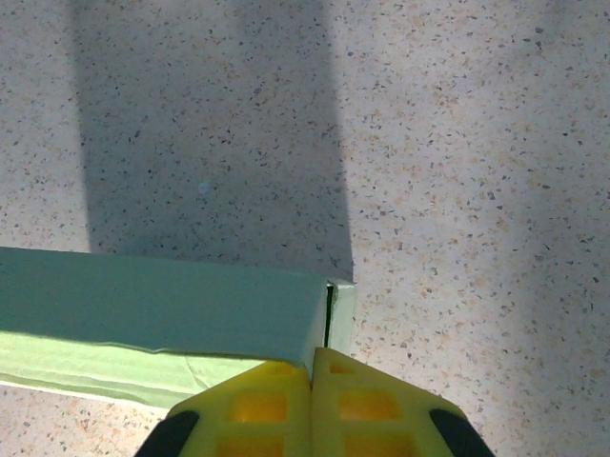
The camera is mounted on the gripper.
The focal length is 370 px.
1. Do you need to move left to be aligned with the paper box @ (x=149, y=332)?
Yep.
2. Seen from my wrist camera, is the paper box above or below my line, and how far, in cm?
1.5 cm up.
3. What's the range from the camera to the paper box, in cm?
About 8.4 cm.
